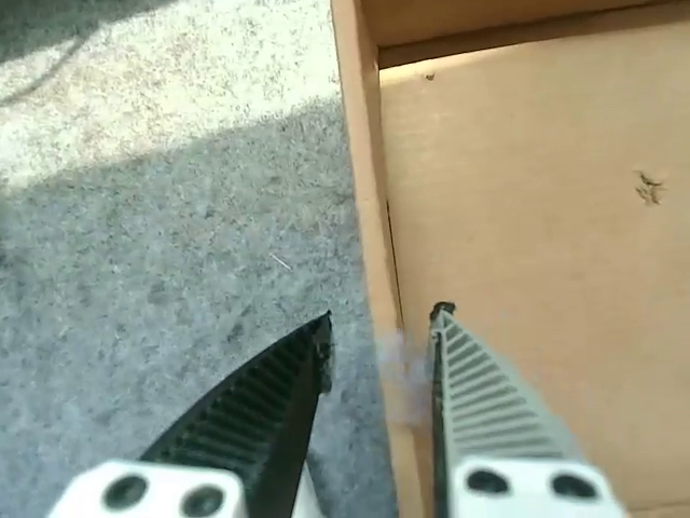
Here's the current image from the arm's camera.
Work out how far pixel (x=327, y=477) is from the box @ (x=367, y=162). 9.9 cm
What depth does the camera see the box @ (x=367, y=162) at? 11.2 cm
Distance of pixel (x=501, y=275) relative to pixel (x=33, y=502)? 17.1 cm
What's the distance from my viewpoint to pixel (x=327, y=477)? 15.2 cm
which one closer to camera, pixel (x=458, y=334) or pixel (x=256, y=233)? pixel (x=458, y=334)
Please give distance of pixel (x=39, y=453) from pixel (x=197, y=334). 6.9 cm
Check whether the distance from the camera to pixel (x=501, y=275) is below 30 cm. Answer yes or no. yes
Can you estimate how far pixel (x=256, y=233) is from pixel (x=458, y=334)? 7.4 cm
